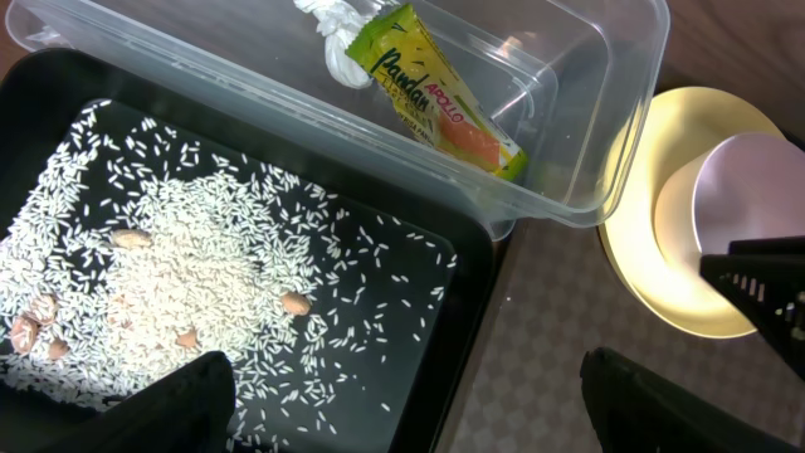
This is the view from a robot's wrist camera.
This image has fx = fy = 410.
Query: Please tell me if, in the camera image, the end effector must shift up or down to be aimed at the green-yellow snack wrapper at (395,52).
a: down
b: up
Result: b: up
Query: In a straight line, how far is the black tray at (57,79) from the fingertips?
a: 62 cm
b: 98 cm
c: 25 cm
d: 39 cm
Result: c: 25 cm
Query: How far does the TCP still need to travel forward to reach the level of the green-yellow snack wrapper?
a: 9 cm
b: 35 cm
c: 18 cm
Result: c: 18 cm
